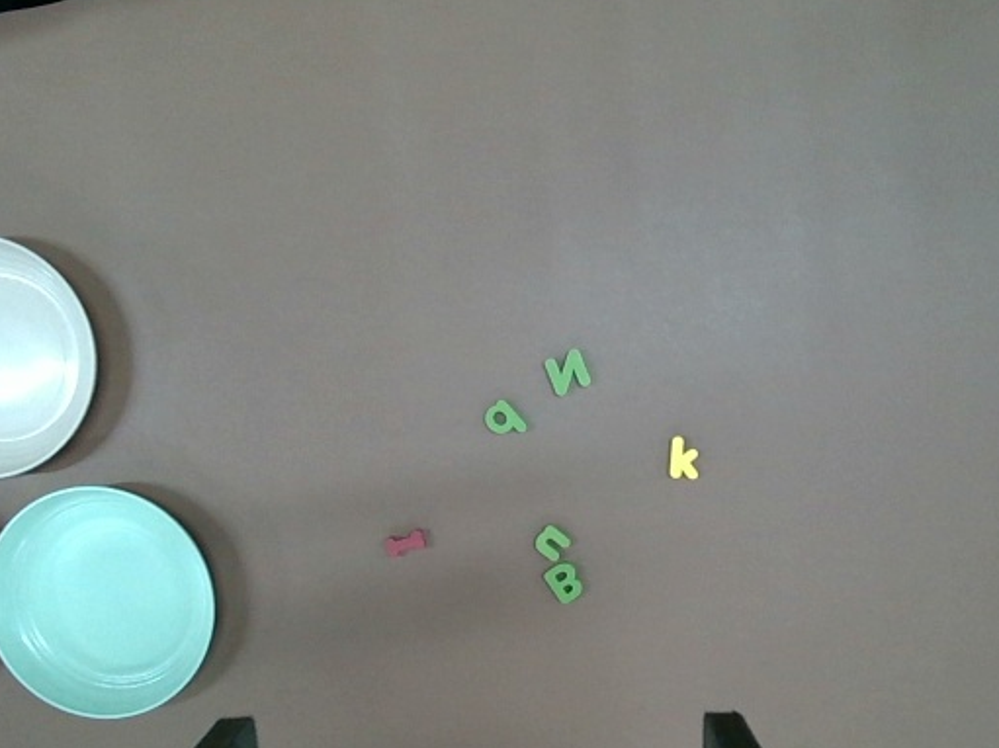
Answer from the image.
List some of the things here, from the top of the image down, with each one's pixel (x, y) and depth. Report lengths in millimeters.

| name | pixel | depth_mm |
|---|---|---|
| green letter | [573, 368] | 607 |
| green letter | [503, 416] | 614 |
| yellow letter | [681, 461] | 606 |
| green letter | [552, 541] | 621 |
| green letter | [564, 581] | 622 |

